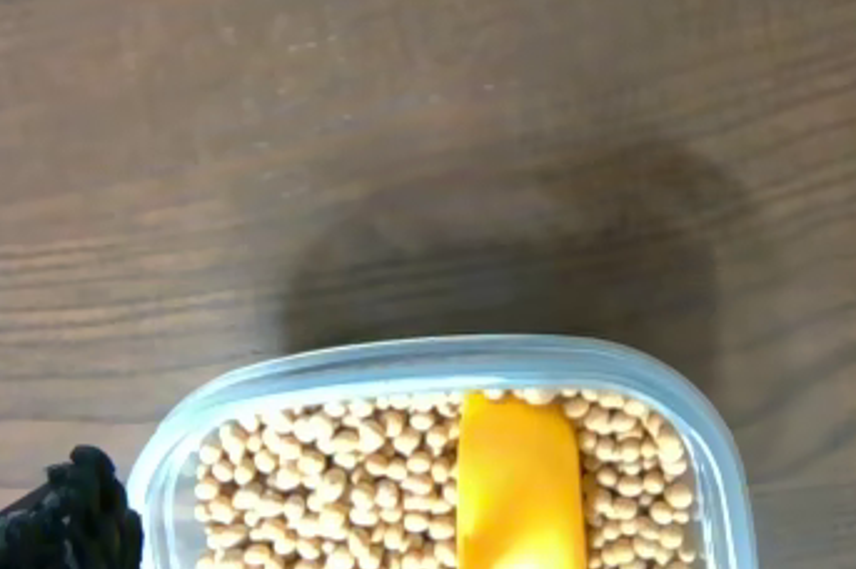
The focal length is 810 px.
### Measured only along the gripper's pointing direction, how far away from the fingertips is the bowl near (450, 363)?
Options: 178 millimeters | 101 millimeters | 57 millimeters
101 millimeters

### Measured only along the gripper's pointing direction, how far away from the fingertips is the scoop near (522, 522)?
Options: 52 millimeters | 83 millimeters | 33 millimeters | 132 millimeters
83 millimeters

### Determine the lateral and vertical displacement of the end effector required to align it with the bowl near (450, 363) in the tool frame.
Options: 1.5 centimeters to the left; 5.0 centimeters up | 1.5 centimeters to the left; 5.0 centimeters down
1.5 centimeters to the left; 5.0 centimeters down

